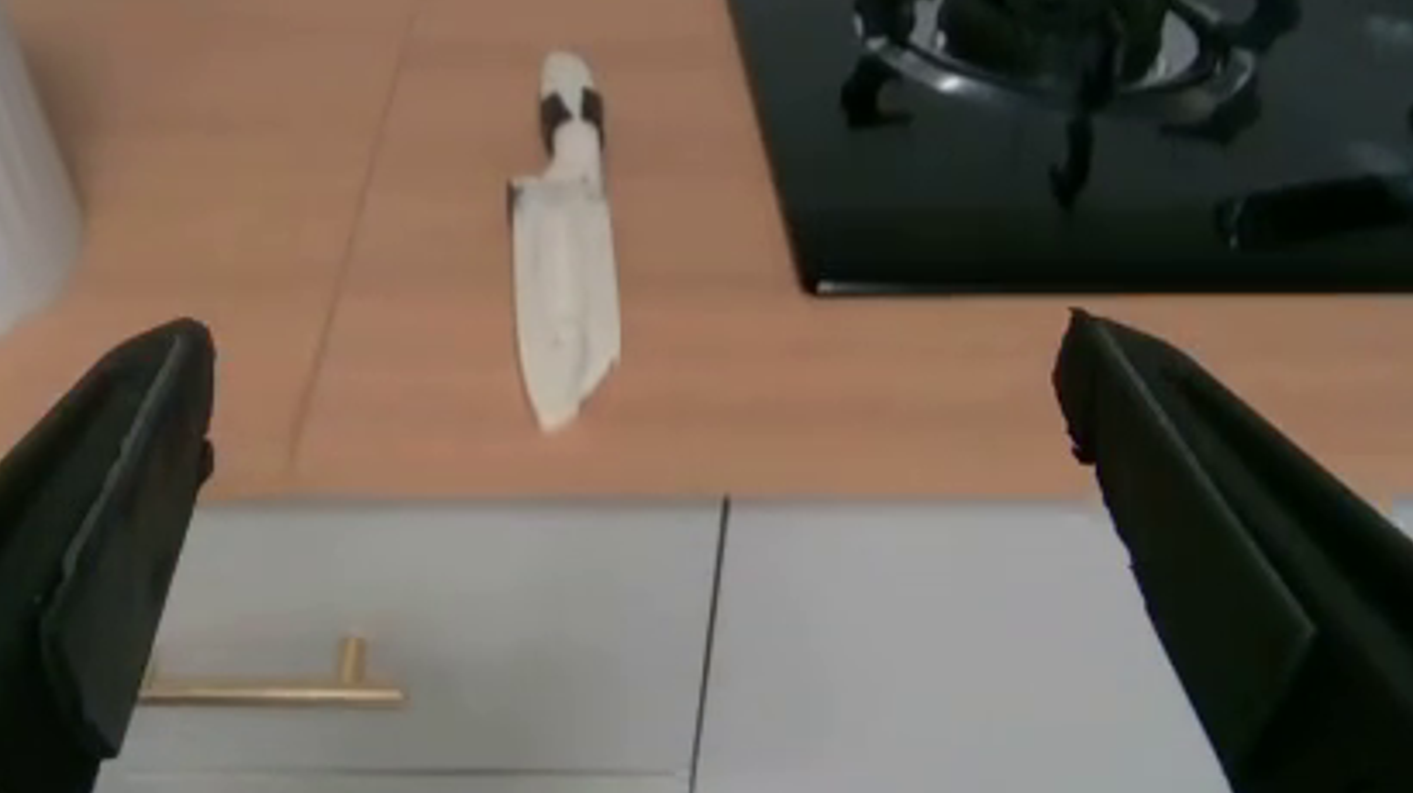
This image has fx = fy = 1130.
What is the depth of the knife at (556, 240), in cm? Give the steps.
True size ~ 4.1 cm
Endpoints: (514, 244), (610, 237)
Size in pixels = sqrt((610 - 514)**2 + (244 - 237)**2) = 96 px
Depth = focal length * true size / size in pixels = 1130 * 4.1 / 96 = 48.3 cm
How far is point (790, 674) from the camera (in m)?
0.498
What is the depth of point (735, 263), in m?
0.477
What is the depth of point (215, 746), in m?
0.556
